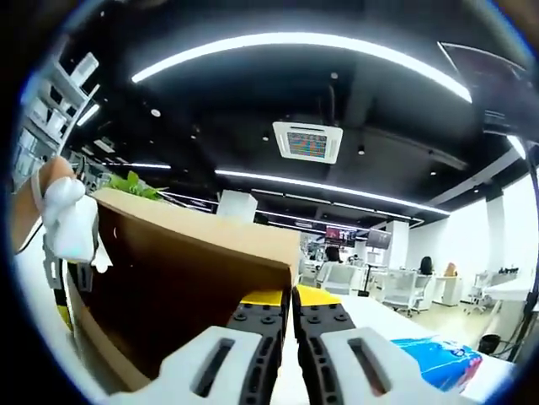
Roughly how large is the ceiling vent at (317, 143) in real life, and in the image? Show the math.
Real size ≈ 99.8 cm
Edges: (275, 138), (340, 146)
Size in the image = √((340 − 275)² + (146 − 138)²) = 65 px
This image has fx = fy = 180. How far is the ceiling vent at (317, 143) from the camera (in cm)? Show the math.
Distance from the camera = focal length × real size / size in the image = 180 × 99.8 / 65 = 276.4 cm
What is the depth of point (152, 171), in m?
4.29
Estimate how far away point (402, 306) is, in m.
1.86
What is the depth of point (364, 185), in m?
3.67
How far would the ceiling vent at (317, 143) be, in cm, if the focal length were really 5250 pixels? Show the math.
Distance from the camera = focal length × real size / size in the image = 5250 × 99.8 / 65 = 8060.8 cm
